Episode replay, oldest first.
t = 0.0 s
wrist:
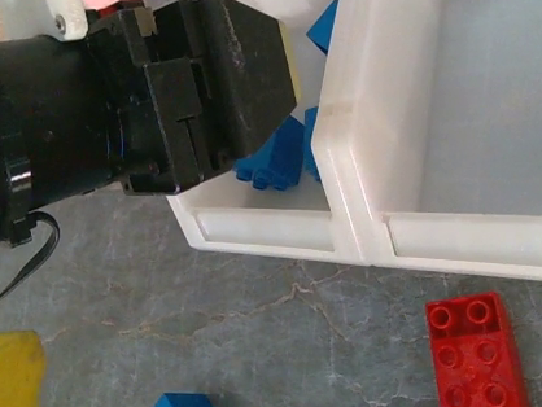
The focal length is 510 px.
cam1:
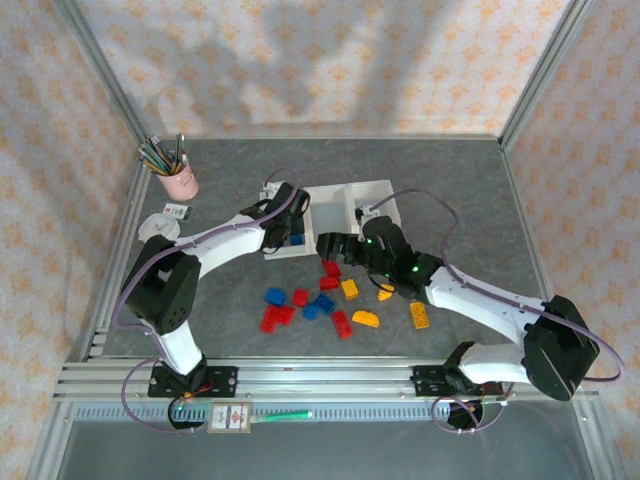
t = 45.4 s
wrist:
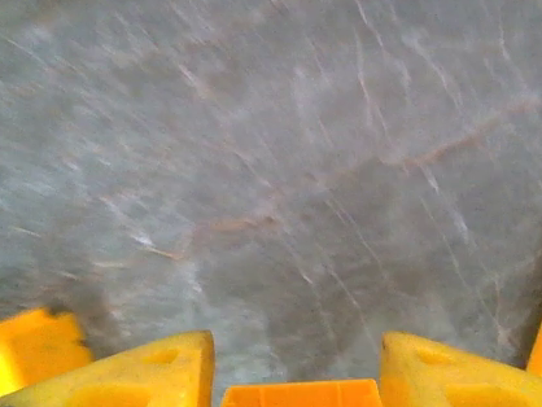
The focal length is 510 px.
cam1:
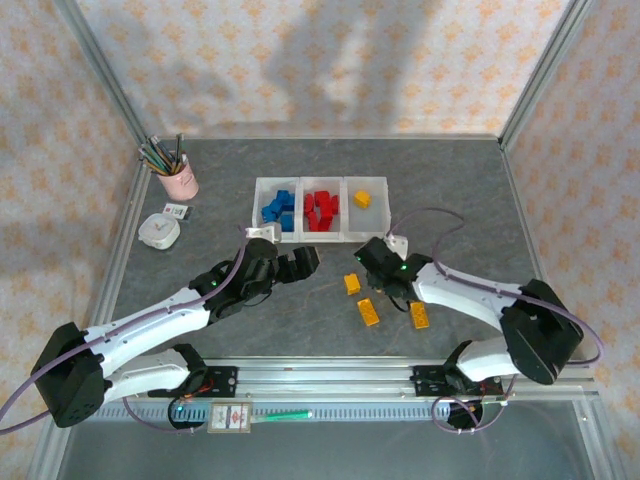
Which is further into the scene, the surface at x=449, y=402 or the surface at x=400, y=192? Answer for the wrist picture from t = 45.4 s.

The surface at x=400, y=192 sits farther back.

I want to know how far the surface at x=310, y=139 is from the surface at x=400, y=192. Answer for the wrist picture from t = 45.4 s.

Roughly 3 cm in a straight line.

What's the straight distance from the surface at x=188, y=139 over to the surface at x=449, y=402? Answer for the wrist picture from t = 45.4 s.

The distance is about 10 cm.

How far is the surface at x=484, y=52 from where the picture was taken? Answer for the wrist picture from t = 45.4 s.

Approximately 14 cm.

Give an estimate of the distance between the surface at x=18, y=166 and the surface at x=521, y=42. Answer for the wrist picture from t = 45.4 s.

Looks like 15 cm.

